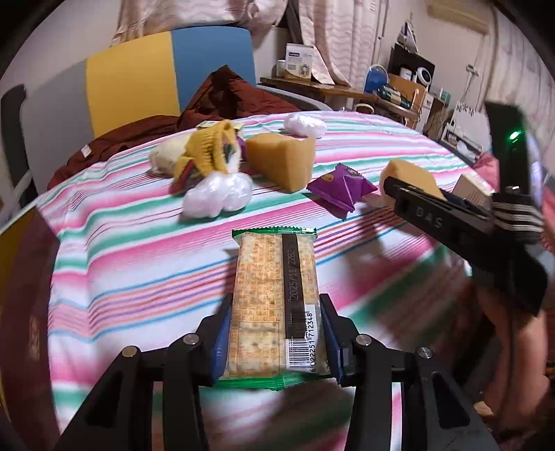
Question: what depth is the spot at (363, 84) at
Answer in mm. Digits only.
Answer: 1295

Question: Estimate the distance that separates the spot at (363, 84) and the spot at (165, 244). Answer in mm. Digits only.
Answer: 1923

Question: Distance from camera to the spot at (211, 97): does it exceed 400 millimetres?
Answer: Yes.

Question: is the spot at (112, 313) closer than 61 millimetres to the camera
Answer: No.

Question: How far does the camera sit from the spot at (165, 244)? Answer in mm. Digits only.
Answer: 159

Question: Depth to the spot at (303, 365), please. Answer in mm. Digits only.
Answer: 80

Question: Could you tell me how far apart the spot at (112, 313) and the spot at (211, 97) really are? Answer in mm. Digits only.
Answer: 788

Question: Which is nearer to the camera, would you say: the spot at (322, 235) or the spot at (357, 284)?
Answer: spot at (357, 284)

